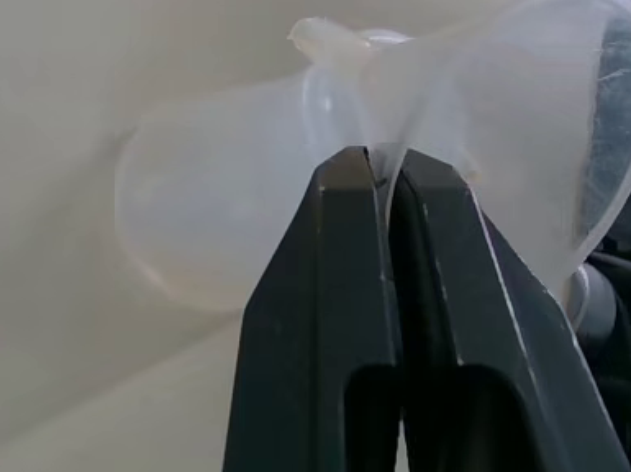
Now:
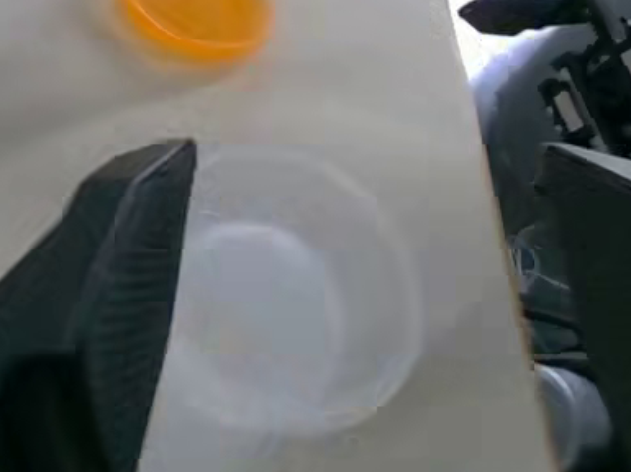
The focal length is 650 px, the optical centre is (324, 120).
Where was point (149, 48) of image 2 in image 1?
out of view
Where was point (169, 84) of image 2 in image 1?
out of view
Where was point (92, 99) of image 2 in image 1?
out of view
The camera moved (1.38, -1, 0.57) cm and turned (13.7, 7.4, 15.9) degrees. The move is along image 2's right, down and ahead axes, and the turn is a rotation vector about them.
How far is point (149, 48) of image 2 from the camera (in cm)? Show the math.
Match in image 1: out of view, so can't triangulate
Depth by eye ≈ 32.7 cm
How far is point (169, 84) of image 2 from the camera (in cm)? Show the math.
Match in image 1: out of view, so can't triangulate
Depth by eye ≈ 31.9 cm
